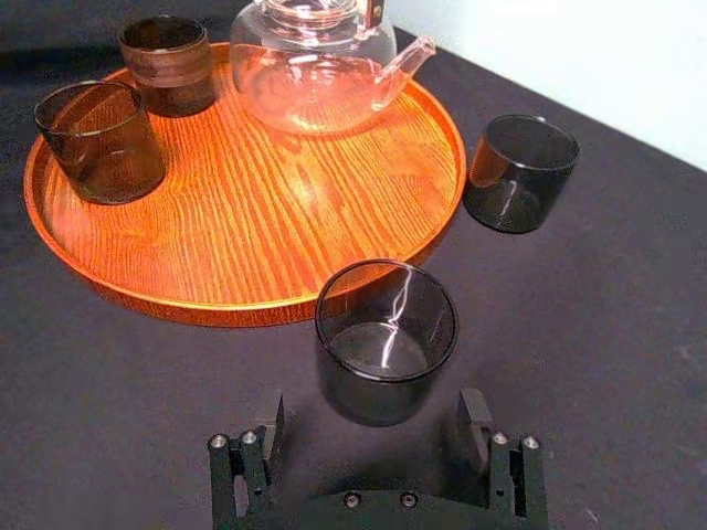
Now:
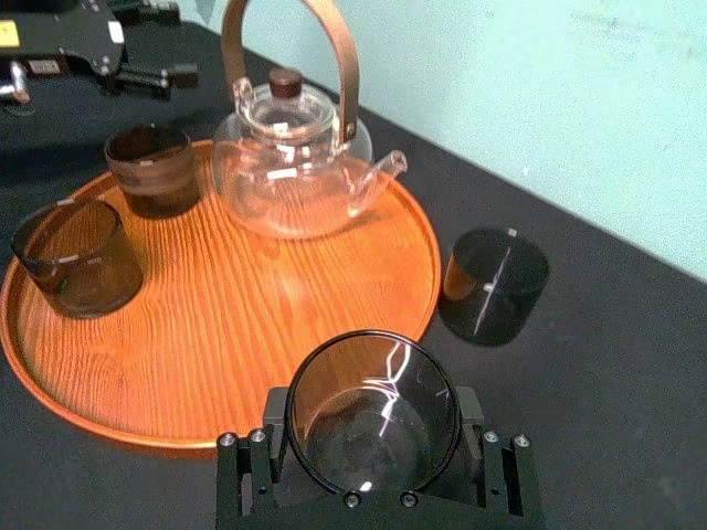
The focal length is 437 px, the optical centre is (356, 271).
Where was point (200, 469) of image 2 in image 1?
[236, 334]
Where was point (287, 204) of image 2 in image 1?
[309, 96]
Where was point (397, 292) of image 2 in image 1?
[421, 184]
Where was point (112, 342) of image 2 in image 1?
[140, 225]
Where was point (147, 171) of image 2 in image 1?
[164, 60]
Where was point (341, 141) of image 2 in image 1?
[367, 27]
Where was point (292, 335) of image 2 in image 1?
[319, 220]
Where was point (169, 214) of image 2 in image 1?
[186, 113]
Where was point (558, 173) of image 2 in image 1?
[582, 77]
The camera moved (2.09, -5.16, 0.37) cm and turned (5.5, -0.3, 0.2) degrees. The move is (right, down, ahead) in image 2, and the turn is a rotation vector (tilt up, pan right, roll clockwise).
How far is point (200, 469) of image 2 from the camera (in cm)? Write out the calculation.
In image 1: (236, 334)
Lens distortion: small
With the camera's turn undone = (236, 334) rotated by (-5.5, 0.3, -0.2) degrees = (237, 378)
Shift in y = 378 - 469 = -91 px
Pixels from centre = 378 - 271 = 107 px
Depth = (focal length * move down - pixels from centre * move ahead) / shift = (437 * (-5.16) - 107 * 0.37) / (-91) = (-2254.92 - 39.59) / (-91) = -2294.51 / (-91) = 25.2 cm
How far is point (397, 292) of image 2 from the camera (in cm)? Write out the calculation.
In image 1: (421, 184)
Lens distortion: small
With the camera's turn undone = (421, 184) rotated by (-5.5, 0.3, -0.2) degrees = (422, 227)
Shift in y = 227 - 292 = -65 px
Pixels from centre = 227 - 271 = -44 px
Depth = (focal length * move down - pixels from centre * move ahead) / shift = (437 * (-5.16) - (-44) * 0.37) / (-65) = (-2254.92 - (-16.28)) / (-65) = -2238.64 / (-65) = 34.4 cm
